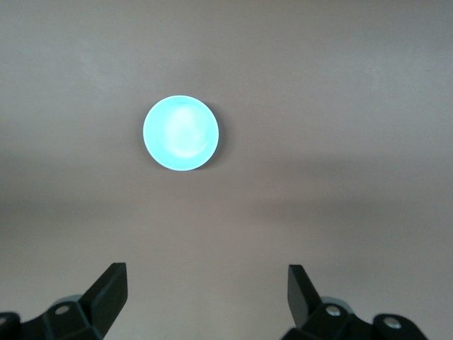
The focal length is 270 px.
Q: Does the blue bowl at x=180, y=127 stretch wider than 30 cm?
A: No
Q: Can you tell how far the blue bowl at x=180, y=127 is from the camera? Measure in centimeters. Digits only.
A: 46.9
